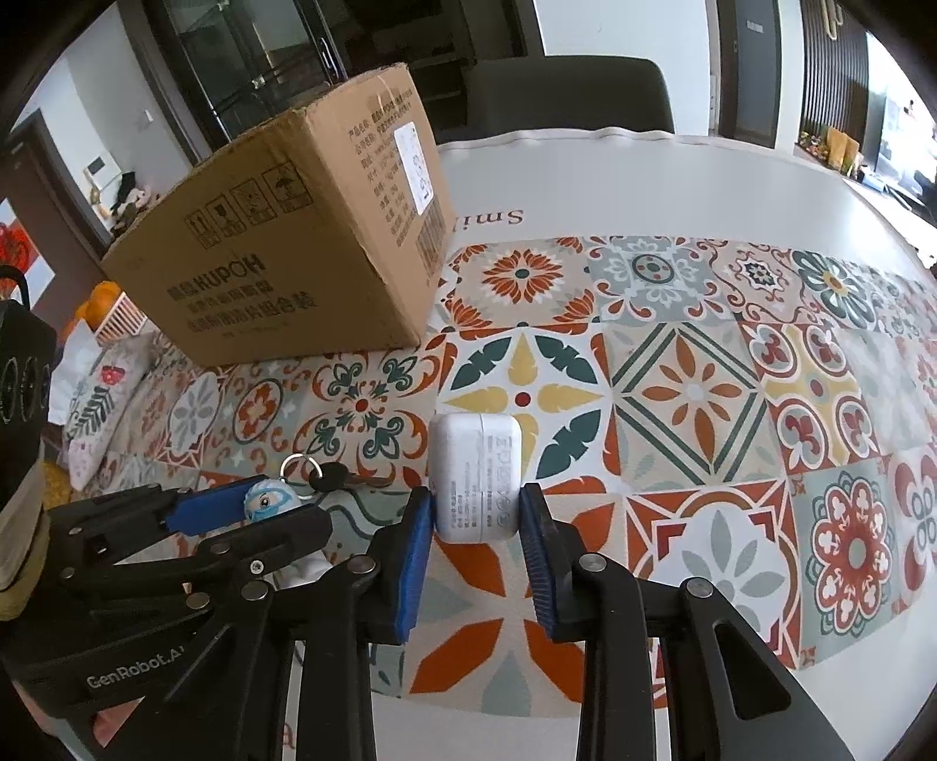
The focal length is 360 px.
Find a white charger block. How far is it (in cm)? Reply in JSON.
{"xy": [473, 450], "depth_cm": 11.0}
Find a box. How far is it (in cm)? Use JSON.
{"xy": [304, 242], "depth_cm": 14.3}
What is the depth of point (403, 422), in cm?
18.9
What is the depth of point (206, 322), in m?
0.203
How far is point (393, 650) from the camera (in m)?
0.129
